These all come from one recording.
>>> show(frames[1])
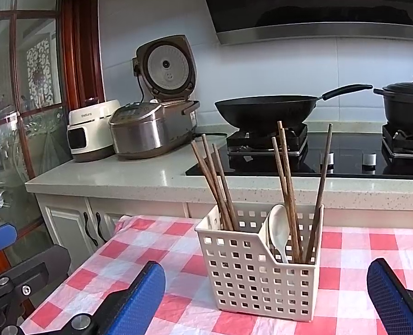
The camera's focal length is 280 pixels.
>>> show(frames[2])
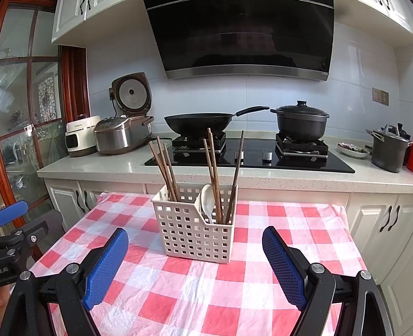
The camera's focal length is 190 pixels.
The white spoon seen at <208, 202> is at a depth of 38cm.
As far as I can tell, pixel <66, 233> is 43cm from the camera.
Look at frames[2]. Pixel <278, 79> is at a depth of 94cm.
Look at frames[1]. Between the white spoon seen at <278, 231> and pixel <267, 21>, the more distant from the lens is pixel <267, 21>.
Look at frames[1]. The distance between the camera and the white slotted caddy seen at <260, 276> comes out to 33cm.
